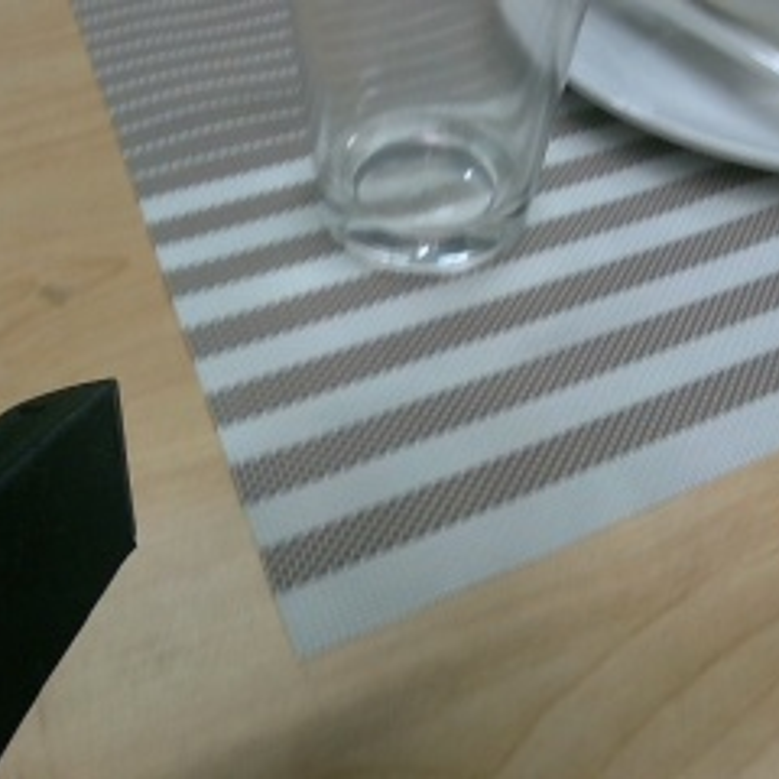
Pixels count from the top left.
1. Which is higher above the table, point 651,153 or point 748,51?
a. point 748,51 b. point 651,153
a
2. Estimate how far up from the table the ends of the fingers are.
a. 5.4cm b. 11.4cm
a
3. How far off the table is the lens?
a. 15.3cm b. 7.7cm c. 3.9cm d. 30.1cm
a
